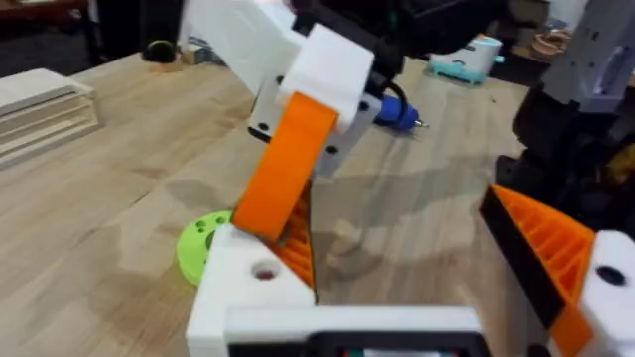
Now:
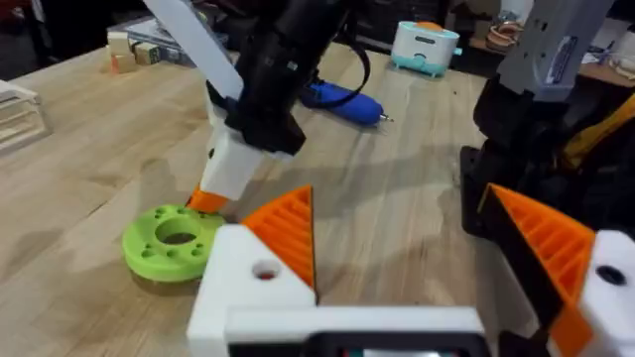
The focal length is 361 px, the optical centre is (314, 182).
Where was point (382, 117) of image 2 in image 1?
[417, 123]
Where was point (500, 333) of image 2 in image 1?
[529, 345]
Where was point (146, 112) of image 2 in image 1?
[188, 110]
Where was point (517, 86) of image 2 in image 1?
[562, 96]
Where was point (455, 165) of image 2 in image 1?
[491, 174]
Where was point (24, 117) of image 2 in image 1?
[80, 110]
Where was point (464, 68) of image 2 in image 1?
[505, 76]
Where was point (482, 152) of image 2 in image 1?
[520, 162]
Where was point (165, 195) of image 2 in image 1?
[204, 190]
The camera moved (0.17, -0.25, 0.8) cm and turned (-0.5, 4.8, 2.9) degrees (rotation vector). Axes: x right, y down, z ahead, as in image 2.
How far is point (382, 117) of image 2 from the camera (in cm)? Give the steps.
Same point in image 1: (417, 123)
Lens distortion: small
Without the rotation = (417, 123) rotated by (0.5, -4.8, -2.9) degrees = (382, 117)
Shift in x = 382 - 382 = 0 px, too small to triangulate
Estimated depth: about 60.6 cm
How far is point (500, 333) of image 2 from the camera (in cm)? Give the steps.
Same point in image 1: (529, 345)
Lens distortion: small
Without the rotation = (529, 345) rotated by (0.5, -4.8, -2.9) degrees = (497, 324)
Shift in y = 324 - 333 = -9 px, too small to triangulate
Estimated depth: about 32.1 cm
